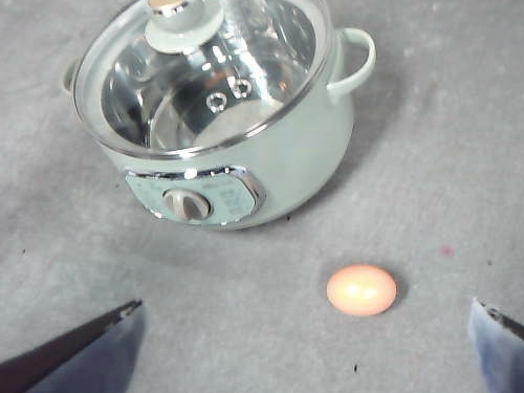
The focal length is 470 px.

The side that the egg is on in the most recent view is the right.
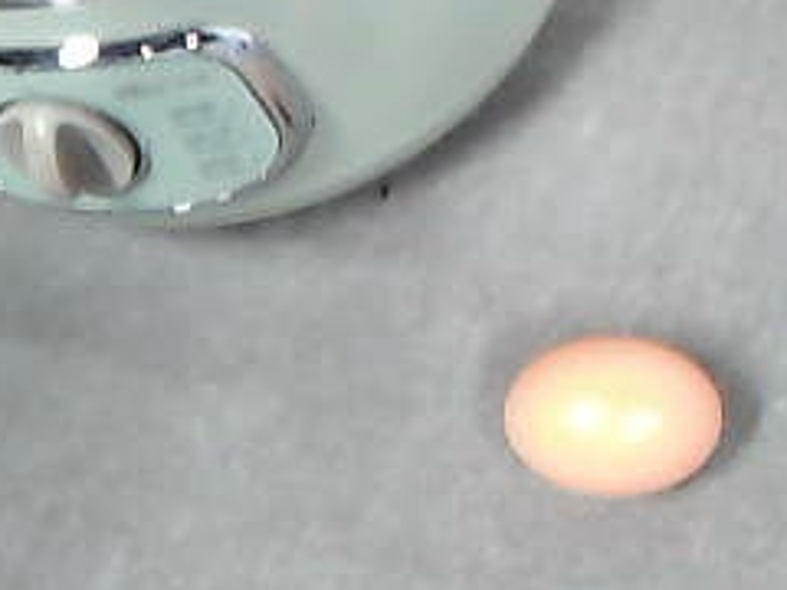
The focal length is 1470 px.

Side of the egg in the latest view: right.
